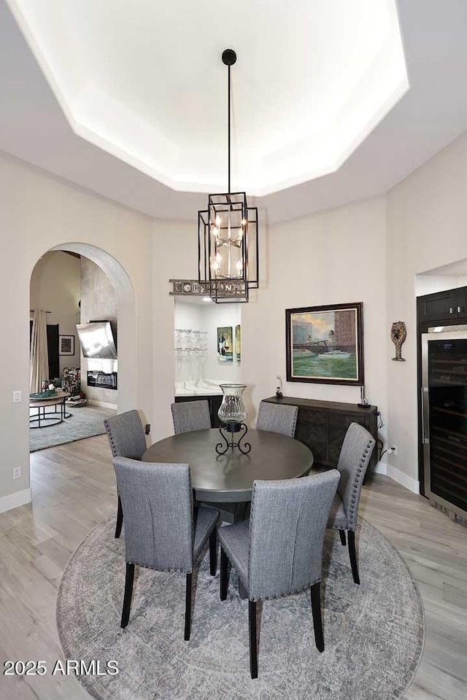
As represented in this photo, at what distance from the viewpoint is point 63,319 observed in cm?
959

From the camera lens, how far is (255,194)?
12.9ft

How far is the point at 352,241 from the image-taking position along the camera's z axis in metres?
4.20

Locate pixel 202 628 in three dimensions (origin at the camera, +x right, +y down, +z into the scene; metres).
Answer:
(-0.17, 1.53, 1.84)

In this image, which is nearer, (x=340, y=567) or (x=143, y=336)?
(x=340, y=567)

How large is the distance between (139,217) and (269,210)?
1.76 meters

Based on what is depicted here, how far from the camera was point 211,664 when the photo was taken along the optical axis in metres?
1.63

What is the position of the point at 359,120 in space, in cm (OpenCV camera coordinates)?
(114, -208, 304)

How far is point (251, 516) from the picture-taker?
159cm

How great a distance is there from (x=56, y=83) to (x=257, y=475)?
308cm

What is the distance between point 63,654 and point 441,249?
3958 mm

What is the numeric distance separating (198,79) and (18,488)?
406 cm

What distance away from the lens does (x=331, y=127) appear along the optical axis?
3.36m

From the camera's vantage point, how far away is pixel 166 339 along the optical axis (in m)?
4.73

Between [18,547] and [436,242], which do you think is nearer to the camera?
[18,547]

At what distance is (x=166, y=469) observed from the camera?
171 cm

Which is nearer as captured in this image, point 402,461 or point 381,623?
point 381,623

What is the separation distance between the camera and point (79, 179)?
3.59 m

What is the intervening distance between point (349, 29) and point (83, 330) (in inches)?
323

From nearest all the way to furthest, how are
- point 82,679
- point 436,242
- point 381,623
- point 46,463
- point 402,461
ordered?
point 82,679, point 381,623, point 436,242, point 402,461, point 46,463

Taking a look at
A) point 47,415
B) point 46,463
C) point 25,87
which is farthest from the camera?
point 47,415

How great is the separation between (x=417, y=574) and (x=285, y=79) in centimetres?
390

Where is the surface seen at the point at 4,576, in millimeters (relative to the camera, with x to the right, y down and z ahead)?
(-1547, 1532, 2268)
